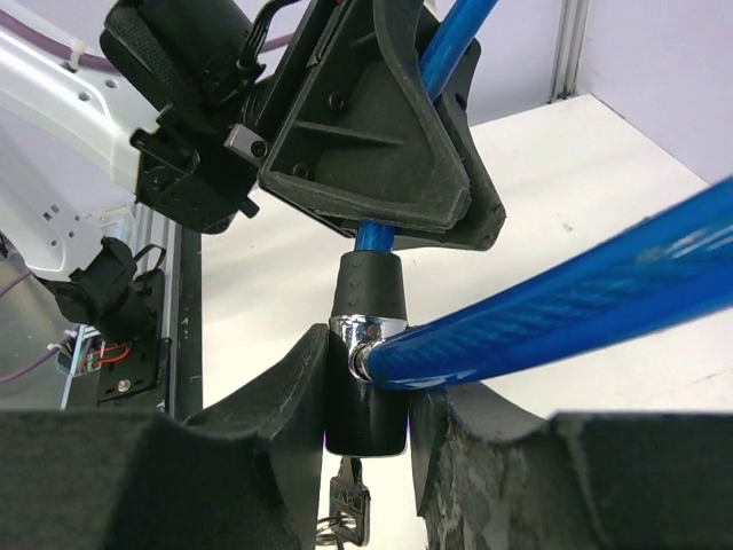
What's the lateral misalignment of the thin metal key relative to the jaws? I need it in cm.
Left by 0.5 centimetres
